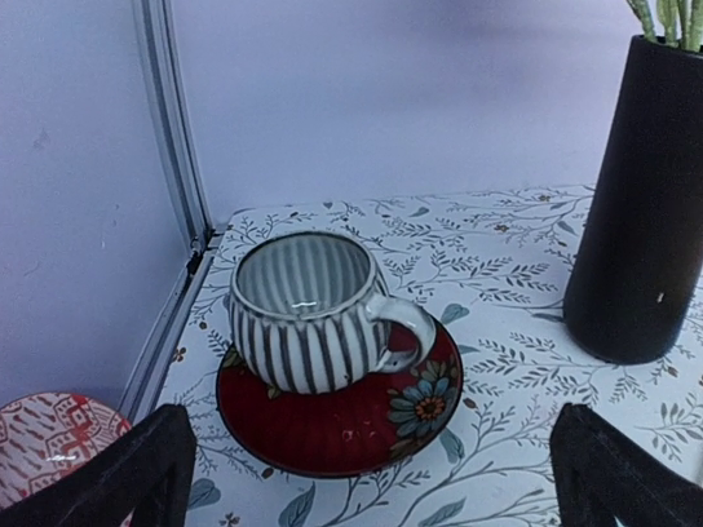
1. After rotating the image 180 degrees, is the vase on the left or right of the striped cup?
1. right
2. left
2. left
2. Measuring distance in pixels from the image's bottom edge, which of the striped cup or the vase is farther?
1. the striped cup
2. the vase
2. the vase
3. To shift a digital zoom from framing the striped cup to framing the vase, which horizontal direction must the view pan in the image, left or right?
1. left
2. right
2. right
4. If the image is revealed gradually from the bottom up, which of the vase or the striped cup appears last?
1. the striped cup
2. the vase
2. the vase
